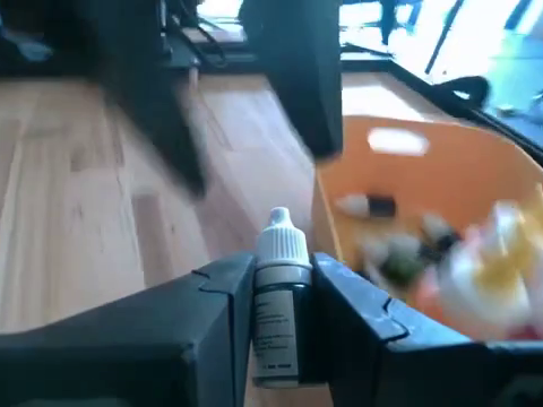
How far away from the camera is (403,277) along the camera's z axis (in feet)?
0.843

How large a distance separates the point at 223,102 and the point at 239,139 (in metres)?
0.078

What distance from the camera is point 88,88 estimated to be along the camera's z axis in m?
0.391

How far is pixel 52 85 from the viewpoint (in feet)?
1.261

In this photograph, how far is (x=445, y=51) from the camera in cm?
312.7

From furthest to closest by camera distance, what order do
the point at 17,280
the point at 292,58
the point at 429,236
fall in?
the point at 429,236 → the point at 17,280 → the point at 292,58

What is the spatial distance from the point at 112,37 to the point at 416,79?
1.756 ft

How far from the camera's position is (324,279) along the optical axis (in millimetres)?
88

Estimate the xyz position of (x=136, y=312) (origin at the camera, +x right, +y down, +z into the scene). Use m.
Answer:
(-0.021, 0.017, 0.056)

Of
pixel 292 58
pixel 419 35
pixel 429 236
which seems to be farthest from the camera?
pixel 419 35

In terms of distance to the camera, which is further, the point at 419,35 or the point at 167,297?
the point at 419,35

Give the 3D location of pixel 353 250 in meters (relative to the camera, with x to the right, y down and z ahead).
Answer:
(0.059, 0.034, 0.271)

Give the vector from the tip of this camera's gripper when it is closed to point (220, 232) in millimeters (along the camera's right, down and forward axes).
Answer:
(-41, 1, 155)

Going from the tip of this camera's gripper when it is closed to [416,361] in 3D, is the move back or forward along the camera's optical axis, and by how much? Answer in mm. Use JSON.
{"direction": "back", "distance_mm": 59}

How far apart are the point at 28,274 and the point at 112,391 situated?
0.218 metres

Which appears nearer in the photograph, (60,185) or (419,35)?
(60,185)

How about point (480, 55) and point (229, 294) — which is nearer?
point (229, 294)

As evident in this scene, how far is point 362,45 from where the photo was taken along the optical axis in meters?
0.593

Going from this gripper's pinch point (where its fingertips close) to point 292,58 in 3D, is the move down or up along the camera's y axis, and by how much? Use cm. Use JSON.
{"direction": "up", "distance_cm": 6.7}

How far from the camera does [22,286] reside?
20.3 cm

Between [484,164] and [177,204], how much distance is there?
0.234 metres

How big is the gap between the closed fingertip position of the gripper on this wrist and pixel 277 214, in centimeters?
1.8

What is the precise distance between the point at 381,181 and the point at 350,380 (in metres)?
0.252

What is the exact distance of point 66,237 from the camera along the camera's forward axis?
0.235 metres

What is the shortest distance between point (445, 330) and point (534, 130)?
318.0cm

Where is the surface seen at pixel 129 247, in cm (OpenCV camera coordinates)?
(-9.5, 2.9, 23.9)

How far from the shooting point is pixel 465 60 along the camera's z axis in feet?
11.108
